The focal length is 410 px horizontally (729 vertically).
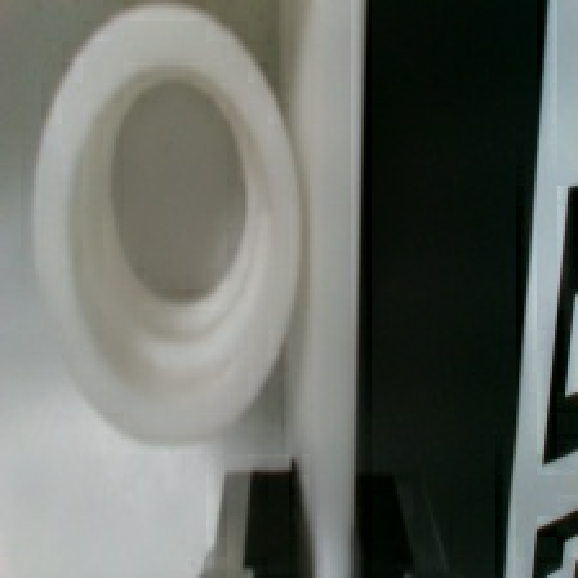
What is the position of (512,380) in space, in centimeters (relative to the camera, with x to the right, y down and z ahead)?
(6.2, 1.5, 11.5)

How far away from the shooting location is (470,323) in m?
0.11

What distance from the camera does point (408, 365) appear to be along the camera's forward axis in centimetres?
10.6

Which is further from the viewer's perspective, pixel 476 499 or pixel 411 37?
pixel 476 499

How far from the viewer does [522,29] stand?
0.318 feet

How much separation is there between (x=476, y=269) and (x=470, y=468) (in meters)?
0.03

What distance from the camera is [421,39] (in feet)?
0.30

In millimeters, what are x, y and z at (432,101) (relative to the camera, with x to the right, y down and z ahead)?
(32, -24, 95)

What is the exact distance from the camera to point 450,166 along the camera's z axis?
0.10 meters

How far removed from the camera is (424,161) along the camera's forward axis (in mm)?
97

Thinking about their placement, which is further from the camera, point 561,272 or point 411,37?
point 561,272

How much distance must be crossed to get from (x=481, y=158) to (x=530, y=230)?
20 millimetres

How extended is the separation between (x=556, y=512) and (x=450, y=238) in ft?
0.23

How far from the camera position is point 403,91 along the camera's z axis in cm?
9.3

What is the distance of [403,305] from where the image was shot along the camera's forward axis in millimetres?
103

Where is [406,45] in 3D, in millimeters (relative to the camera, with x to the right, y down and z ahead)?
(25, -30, 91)

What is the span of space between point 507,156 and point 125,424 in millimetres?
100

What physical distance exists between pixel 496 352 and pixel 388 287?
0.116ft

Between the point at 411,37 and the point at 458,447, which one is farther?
the point at 458,447

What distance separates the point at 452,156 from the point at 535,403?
0.05 meters

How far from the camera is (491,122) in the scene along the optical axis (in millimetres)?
99
